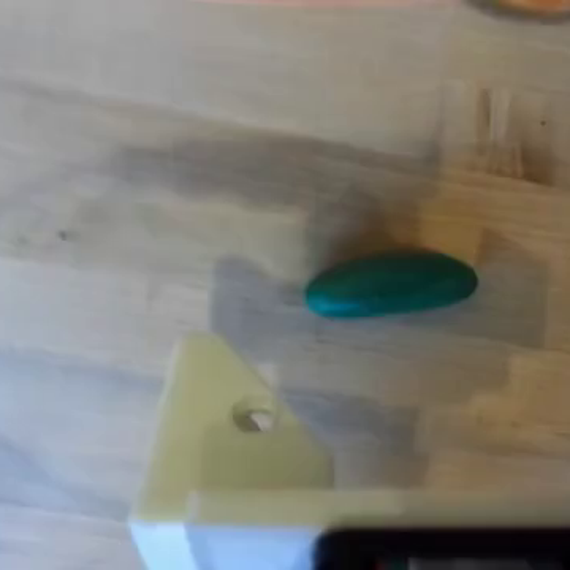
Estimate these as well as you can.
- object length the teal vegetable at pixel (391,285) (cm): 9.0
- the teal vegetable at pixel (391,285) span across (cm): 3.3
